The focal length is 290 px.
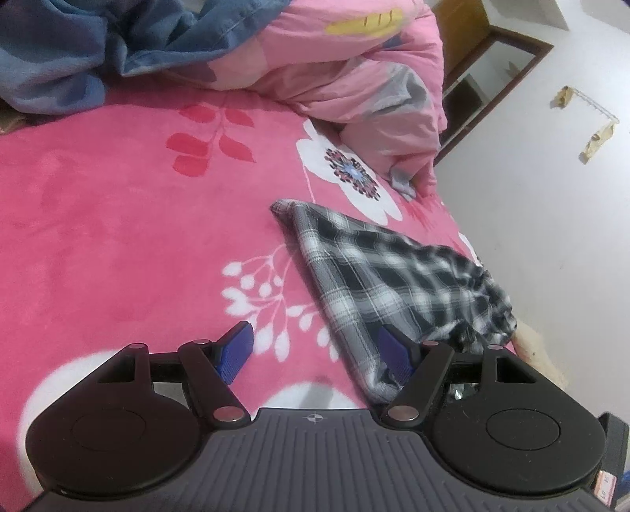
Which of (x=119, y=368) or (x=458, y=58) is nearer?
(x=119, y=368)

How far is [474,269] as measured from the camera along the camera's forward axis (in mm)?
502

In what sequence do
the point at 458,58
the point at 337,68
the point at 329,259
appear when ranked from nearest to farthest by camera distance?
the point at 329,259 → the point at 337,68 → the point at 458,58

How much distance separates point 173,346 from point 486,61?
353.6 cm

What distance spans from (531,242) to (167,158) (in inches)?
66.69

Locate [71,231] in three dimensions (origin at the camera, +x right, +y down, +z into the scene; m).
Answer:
(-0.140, -0.016, 0.126)

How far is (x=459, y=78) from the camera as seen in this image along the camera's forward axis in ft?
7.48

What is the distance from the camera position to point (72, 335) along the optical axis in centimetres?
9.7

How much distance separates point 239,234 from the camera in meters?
0.23

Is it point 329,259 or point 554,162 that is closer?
point 329,259

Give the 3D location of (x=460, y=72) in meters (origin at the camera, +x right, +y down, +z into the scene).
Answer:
(1.362, -1.766, 2.140)

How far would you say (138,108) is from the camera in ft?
0.79

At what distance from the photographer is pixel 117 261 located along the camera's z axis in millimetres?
139

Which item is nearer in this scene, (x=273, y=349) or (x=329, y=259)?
(x=273, y=349)

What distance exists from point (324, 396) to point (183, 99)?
0.36 metres

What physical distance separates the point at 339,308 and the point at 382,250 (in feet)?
0.44

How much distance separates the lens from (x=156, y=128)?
0.24 metres

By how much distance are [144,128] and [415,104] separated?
49.2 centimetres

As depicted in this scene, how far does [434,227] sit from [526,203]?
1.21 m

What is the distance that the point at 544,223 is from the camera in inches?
49.48

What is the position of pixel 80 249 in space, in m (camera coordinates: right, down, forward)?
(-0.129, -0.005, 0.125)

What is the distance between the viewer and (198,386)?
72 millimetres

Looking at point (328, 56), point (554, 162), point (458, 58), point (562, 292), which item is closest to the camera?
point (328, 56)
